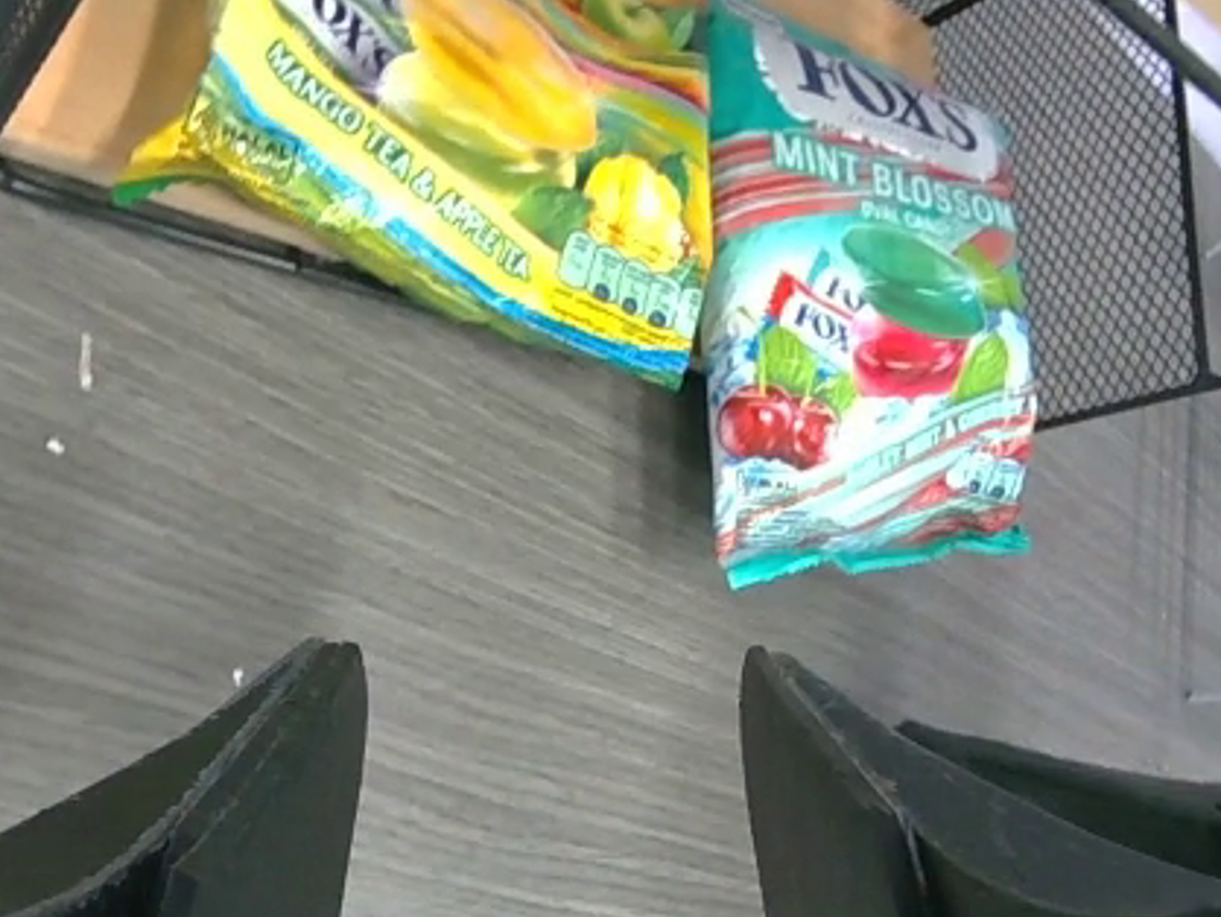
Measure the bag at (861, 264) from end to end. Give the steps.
Actual span: about 14.3 cm
Opposite edges: (849, 52), (880, 565)
Span in pixels = sqrt((880 - 849)^2 + (565 - 52)^2) = 514 px
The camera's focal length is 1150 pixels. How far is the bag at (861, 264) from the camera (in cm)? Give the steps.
Distance = focal length * actual span / span in pixels = 1150 * 14.3 / 514 = 32.0 cm
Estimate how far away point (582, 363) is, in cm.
29.5
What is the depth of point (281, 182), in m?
0.20
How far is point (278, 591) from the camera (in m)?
0.23
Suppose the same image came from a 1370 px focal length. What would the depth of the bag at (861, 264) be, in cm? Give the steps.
Distance = focal length * actual span / span in pixels = 1370 * 14.3 / 514 = 38.1 cm
